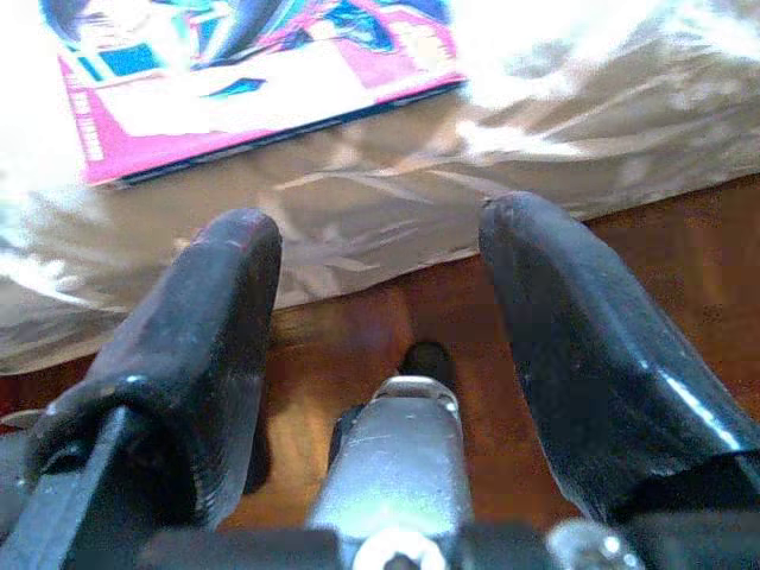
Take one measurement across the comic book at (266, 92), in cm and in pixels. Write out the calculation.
Real size ≈ 21.1 cm
Endpoints: (68, 92), (435, 92)
Apparent size = 435 - 68 = 367 px
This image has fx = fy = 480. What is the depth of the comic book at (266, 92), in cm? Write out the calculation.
Depth = focal length * real size / apparent size = 480 * 21.1 / 367 = 27.6 cm
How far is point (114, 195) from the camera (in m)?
0.289
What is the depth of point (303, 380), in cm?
69.4
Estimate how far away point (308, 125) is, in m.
0.269
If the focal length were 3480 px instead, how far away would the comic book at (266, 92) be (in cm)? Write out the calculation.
Depth = focal length * real size / apparent size = 3480 * 21.1 / 367 = 200.1 cm
